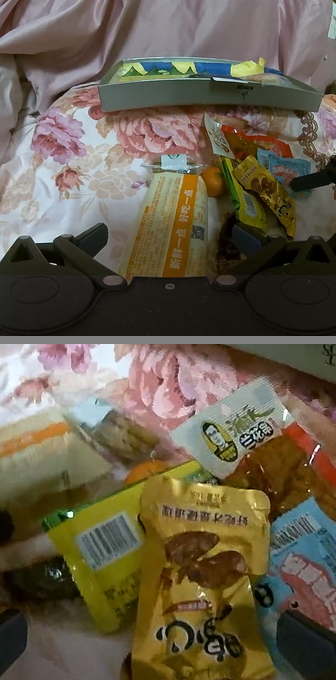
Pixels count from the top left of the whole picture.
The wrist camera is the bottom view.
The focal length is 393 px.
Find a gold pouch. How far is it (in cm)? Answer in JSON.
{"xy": [199, 600], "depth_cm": 15.9}
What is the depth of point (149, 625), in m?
0.154
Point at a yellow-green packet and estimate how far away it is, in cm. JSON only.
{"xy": [101, 558], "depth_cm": 16.6}
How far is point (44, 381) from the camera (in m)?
0.331
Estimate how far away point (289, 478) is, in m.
0.200
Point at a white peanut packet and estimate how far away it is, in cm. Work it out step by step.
Position in the image: (232, 434)
Edges: (215, 402), (249, 452)
Size in the image = sqrt((249 - 215)^2 + (452 - 402)^2) = 60 px
True size: about 3.4 cm
Depth = focal length * true size / size in the image = 393 * 3.4 / 60 = 22.3 cm
